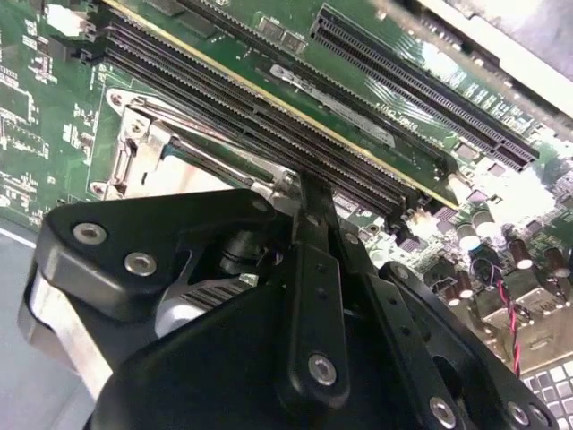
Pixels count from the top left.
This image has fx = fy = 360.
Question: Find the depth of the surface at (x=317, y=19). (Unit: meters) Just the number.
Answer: 0.108

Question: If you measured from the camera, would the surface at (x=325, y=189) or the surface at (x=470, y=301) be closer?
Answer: surface at (x=325, y=189)

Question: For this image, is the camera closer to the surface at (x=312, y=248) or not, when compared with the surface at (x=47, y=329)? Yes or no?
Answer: no

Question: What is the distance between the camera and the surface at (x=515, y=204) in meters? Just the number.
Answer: 0.147

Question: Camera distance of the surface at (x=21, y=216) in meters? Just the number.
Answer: 0.211

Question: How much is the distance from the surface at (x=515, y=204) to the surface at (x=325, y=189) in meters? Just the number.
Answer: 0.080

